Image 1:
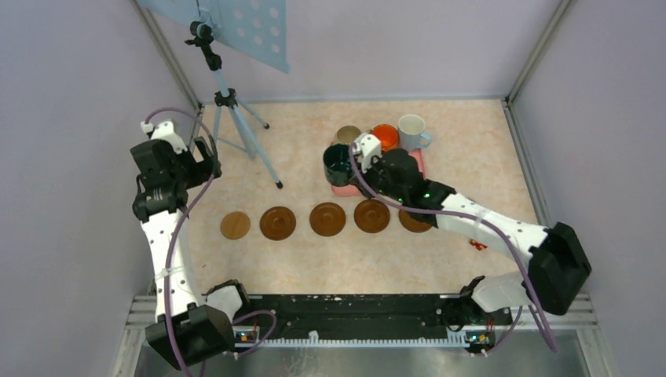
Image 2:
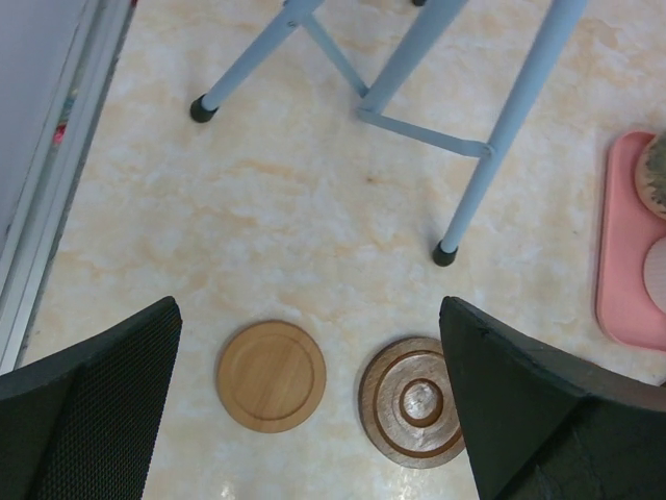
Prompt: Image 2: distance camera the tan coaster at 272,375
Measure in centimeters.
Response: 37.0cm

